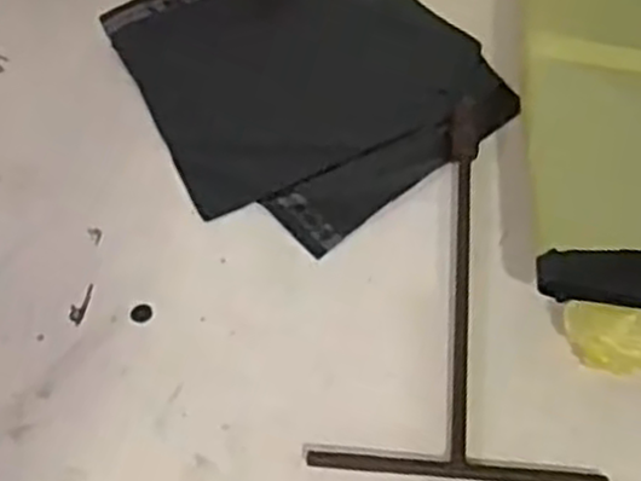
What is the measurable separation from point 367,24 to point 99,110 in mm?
235

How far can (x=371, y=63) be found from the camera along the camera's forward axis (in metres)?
0.750

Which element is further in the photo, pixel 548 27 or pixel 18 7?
pixel 18 7

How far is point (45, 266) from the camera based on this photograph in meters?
0.641

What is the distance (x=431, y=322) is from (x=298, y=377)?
96 millimetres

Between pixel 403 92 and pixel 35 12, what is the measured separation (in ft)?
1.039

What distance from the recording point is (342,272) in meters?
0.634

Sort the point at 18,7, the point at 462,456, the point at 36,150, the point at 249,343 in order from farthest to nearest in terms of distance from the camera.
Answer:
1. the point at 18,7
2. the point at 36,150
3. the point at 249,343
4. the point at 462,456

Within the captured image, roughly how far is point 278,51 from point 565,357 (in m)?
0.352

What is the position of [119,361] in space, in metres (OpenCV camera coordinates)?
(-0.129, 0.078, 0.602)

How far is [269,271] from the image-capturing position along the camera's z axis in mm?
637

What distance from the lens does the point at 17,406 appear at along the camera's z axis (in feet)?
1.916

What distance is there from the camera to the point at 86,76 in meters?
0.743

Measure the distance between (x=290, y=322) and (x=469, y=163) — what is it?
184 mm

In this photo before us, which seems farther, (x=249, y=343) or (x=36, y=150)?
(x=36, y=150)

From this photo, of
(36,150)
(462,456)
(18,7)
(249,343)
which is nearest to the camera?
(462,456)

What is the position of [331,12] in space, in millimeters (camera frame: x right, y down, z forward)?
(10, -199, 783)

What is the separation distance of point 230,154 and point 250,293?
0.127m

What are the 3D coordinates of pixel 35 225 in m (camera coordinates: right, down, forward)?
(-0.199, -0.011, 0.661)

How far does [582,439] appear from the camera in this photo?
0.563 m

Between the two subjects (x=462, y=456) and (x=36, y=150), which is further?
(x=36, y=150)

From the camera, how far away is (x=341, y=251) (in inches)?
25.31

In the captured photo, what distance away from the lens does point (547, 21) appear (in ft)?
2.321
